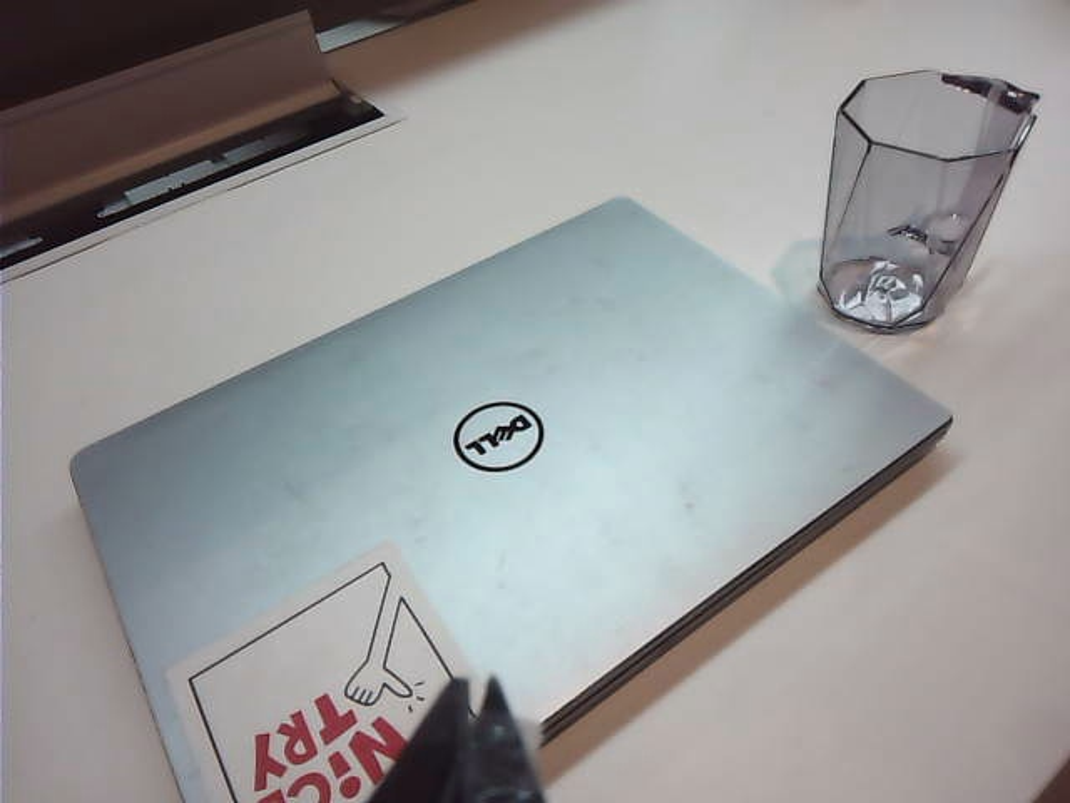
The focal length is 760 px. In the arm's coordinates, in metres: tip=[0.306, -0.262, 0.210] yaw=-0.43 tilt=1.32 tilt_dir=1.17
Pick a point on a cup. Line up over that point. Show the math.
Cup: at (912, 201)
Spot straight below the gripper: below the picture
Error right in the picture: about 0.154 m
Error up in the picture: about 0.259 m
Picture right, in the arm's axes = (cos(yaw), sin(yaw)) = (cos(-0.43), sin(-0.43)) = (0.909, -0.417)
Picture up, in the arm's axes = (-sin(yaw), cos(yaw)) = (0.417, 0.909)
Move = error right * picture right + error up * picture up = 0.154 * (0.909, -0.417) + 0.259 * (0.417, 0.909) = (0.248, 0.171) m
Target = tip + move = (0.306, -0.262) + (0.248, 0.171) = (0.554, -0.091) m
Length of the move = sqrt(0.248^2 + 0.171^2) = 0.301 m
Lined up before moving (within 0.02 m)? 0.301 >= 0.02, so no
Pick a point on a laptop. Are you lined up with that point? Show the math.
Laptop: at (504, 454)
Spot straight below the gripper: below the picture
Error right in the picture: about -0.028 m
Error up in the picture: about 0.179 m
Picture right, in the arm's axes = (cos(yaw), sin(yaw)) = (cos(-0.43), sin(-0.43)) = (0.909, -0.417)
Picture up, in the arm's axes = (-sin(yaw), cos(yaw)) = (0.417, 0.909)
Move = error right * picture right + error up * picture up = -0.028 * (0.909, -0.417) + 0.179 * (0.417, 0.909) = (0.049, 0.174) m
Target = tip + move = (0.306, -0.262) + (0.049, 0.174) = (0.355, -0.088) m
Length of the move = sqrt(0.049^2 + 0.174^2) = 0.181 m
Lined up (within 0.02 m)? 0.181 >= 0.02, so no
